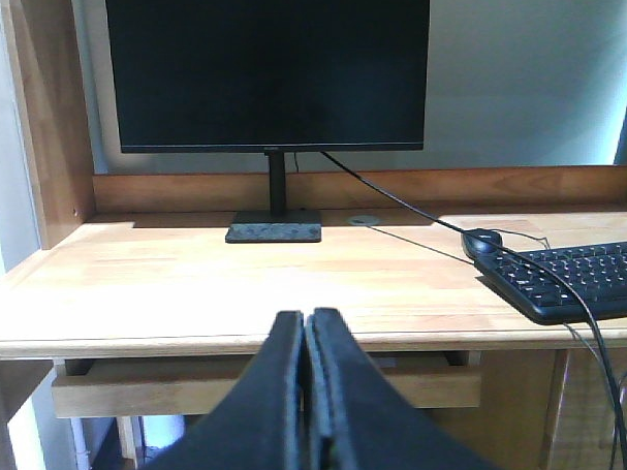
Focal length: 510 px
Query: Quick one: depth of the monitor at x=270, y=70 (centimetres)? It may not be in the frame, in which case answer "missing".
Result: It's roughly 87.0 cm from the lens.
